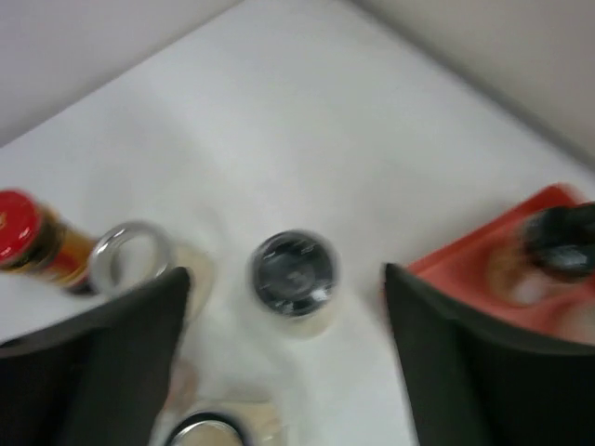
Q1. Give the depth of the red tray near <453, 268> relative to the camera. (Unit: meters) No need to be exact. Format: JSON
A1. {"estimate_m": 0.37}

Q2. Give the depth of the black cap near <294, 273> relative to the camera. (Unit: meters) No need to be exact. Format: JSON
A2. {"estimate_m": 0.25}

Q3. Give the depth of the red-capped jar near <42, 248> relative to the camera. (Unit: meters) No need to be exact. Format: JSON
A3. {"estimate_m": 0.30}

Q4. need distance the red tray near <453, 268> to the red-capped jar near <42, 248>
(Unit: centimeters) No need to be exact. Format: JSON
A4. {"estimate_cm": 37}

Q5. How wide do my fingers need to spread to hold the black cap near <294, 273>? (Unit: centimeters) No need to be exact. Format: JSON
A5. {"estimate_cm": 6}

